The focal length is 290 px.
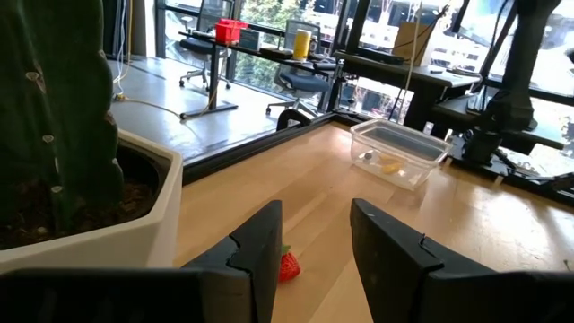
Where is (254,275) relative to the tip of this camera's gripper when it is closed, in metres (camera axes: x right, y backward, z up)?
(-0.018, 0.048, -0.005)

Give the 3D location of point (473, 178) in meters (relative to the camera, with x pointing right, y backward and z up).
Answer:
(0.404, -0.634, -0.033)

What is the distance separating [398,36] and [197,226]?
1189 mm

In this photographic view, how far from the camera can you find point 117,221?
153 millimetres

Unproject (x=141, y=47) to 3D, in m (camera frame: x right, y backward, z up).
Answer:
(-2.345, -4.552, 1.850)

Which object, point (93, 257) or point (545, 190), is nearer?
point (93, 257)

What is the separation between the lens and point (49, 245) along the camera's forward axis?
11.7 cm

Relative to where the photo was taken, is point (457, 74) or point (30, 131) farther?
point (457, 74)

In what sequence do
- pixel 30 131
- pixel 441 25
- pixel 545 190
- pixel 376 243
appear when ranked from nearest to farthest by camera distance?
1. pixel 376 243
2. pixel 30 131
3. pixel 545 190
4. pixel 441 25

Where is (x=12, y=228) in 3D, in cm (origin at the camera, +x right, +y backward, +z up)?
(-12.5, -13.0, -2.9)

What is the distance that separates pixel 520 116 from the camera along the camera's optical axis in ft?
1.99

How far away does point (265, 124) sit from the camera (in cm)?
330.2

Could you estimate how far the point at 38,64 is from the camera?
112 millimetres

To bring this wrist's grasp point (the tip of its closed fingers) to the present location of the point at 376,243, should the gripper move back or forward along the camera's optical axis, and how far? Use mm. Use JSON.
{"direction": "back", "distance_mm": 30}

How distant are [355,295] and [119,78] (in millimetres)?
4152

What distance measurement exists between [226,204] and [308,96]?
10.688 feet

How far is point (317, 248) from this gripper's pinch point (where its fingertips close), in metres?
0.26

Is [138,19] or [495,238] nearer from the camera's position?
[495,238]

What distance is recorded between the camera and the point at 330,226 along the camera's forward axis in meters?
0.40

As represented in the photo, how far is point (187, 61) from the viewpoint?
14.547 ft

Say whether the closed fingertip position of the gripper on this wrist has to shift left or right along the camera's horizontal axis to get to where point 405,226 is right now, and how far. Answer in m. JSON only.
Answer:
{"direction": "right", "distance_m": 0.023}

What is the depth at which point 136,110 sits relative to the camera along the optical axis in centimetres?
296.0

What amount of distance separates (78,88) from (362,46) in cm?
120.7

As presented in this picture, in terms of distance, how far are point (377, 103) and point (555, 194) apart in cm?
229.4

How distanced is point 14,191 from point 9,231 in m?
0.02

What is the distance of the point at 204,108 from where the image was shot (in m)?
3.29

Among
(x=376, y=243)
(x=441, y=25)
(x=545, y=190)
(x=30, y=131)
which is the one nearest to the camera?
(x=376, y=243)
